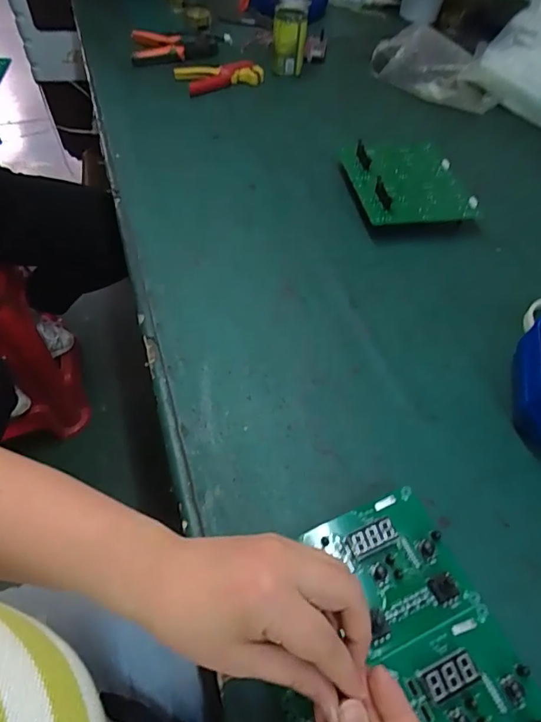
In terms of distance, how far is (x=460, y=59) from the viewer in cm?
89.6

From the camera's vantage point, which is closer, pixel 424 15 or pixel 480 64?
pixel 480 64

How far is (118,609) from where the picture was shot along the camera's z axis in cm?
25.0

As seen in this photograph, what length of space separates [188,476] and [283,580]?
0.210 m

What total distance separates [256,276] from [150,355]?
0.555 ft

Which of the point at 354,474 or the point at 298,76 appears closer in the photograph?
the point at 354,474

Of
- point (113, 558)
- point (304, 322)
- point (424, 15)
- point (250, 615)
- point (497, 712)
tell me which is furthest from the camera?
point (424, 15)

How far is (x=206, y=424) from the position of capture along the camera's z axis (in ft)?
1.511

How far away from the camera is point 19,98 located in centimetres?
209.0

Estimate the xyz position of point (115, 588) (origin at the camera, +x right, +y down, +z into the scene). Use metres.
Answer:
(-0.084, 0.123, 0.252)

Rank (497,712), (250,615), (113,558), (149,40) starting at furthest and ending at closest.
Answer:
(149,40) > (497,712) > (113,558) > (250,615)

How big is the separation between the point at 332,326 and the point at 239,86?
63.9 cm

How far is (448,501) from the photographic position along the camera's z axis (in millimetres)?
433

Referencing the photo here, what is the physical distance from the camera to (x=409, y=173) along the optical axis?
704 mm

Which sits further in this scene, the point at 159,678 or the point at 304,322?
the point at 304,322

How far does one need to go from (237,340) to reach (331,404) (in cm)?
12.8

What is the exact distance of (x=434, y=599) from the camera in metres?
0.356

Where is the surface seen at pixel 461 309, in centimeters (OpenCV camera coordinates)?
(23.5, -6.4, 57.3)

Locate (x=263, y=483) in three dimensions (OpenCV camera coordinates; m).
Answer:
(-0.007, 0.113, 0.427)

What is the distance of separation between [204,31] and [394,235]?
768mm

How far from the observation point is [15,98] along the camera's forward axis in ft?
6.879

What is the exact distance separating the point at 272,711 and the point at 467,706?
0.134 meters

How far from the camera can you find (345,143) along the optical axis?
737mm
